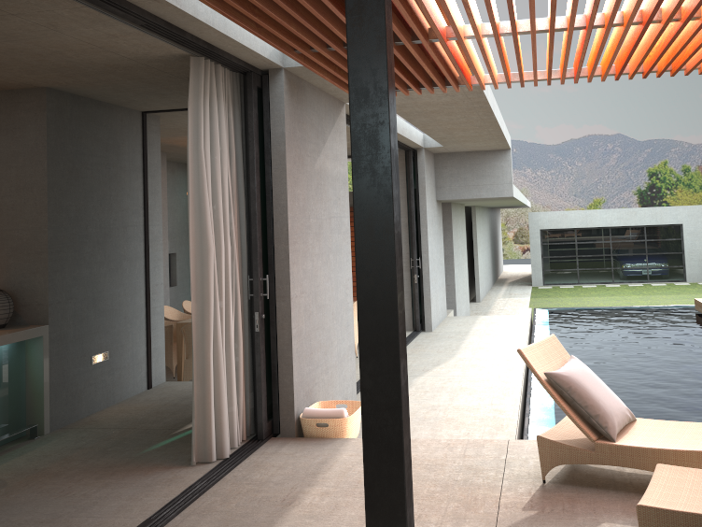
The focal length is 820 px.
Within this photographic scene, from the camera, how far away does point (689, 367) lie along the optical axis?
1048 cm

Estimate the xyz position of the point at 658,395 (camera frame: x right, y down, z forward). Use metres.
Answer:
(3.30, 1.41, 9.00)

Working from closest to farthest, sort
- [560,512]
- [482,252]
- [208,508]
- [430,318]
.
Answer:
[560,512] < [208,508] < [430,318] < [482,252]

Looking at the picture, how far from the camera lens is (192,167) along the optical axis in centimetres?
604

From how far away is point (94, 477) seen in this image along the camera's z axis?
234 inches

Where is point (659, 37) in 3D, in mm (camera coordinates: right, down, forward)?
(1975, -1433, 5090)

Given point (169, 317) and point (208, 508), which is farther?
point (169, 317)

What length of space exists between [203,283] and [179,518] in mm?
1664

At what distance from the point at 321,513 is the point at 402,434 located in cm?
276

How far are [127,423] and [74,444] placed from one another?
2.20 feet

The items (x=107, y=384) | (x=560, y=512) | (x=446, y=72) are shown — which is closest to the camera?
(x=560, y=512)

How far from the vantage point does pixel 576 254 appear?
3089cm

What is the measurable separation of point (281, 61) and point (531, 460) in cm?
356

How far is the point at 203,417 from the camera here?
6.12 m

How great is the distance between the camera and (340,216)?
8.42 metres

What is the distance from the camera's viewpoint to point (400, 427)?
247 centimetres

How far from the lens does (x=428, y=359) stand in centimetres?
1198

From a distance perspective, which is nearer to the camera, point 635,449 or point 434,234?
point 635,449

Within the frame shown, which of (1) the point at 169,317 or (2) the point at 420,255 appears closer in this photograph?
(1) the point at 169,317

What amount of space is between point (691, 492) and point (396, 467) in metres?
2.41

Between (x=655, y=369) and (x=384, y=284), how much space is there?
8.90 metres

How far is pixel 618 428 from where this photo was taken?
5.26 meters

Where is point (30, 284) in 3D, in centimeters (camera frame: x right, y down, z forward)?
(-275, 17, 726)
